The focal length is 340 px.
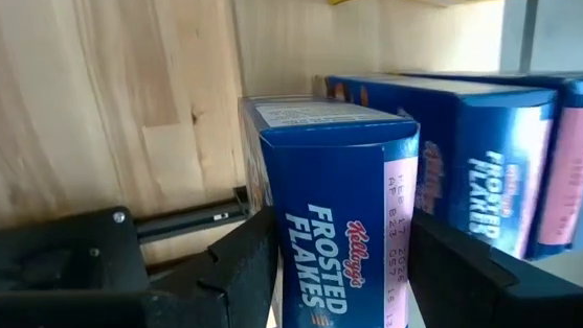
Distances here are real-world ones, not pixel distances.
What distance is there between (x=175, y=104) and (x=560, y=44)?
1.99 metres

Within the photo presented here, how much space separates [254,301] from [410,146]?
5.3 cm

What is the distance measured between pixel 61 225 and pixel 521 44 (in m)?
1.85

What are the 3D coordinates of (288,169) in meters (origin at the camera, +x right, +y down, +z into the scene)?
(-0.001, 0.001, 0.081)

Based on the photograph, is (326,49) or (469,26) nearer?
(326,49)

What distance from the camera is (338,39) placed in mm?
206

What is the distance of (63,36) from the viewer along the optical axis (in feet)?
0.94

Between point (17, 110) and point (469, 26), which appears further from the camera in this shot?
point (17, 110)

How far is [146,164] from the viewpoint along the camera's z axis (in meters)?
0.33

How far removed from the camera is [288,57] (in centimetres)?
20.0

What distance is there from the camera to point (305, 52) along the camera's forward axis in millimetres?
201

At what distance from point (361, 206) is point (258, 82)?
13.3 cm

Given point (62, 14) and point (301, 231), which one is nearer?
point (301, 231)

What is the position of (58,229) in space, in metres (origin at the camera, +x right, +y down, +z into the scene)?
(-0.202, 0.057, 0.304)

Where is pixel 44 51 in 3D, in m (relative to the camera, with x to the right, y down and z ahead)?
(-0.200, -0.091, 0.284)

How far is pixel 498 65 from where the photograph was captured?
0.815 ft

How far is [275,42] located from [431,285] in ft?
0.52

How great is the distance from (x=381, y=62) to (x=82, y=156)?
0.891 ft

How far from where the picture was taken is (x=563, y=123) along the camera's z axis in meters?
0.11

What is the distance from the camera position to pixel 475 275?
6.2 cm

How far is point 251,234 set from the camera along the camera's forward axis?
84 millimetres

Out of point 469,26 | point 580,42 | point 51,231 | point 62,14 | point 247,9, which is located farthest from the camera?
point 580,42

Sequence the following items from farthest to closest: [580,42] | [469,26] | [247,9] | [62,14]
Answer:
[580,42], [62,14], [469,26], [247,9]
